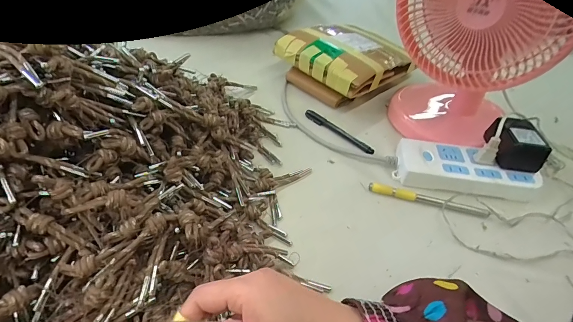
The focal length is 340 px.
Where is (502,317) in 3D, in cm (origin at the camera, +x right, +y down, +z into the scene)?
(19.3, 14.0, 30.6)

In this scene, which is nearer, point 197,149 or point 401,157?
point 197,149

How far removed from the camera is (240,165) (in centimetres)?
44.8

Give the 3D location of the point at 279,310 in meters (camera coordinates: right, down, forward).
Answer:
(-0.004, 0.093, 0.213)

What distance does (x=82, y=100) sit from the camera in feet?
1.078

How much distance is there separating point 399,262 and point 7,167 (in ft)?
1.263

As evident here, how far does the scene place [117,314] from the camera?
276mm

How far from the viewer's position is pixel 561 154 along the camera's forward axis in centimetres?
51.3

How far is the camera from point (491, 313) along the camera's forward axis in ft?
1.013

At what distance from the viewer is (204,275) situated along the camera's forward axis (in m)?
0.310

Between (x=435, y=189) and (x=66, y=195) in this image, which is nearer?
(x=66, y=195)

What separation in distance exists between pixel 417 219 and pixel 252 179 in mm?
213

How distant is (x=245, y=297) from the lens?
0.719ft

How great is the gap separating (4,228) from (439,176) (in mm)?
461

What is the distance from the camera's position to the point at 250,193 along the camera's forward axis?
0.419 m

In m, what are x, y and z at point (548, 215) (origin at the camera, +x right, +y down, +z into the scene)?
(0.330, 0.068, 0.431)

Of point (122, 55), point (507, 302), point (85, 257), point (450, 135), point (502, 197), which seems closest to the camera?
point (85, 257)

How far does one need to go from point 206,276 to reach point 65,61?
0.752 ft

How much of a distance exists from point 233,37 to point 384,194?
1.774ft

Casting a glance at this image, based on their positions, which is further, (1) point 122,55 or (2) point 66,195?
(1) point 122,55

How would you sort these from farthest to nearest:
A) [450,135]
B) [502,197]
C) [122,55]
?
[450,135], [502,197], [122,55]

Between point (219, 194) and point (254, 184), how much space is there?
0.047 meters

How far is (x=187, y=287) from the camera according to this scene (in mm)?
311
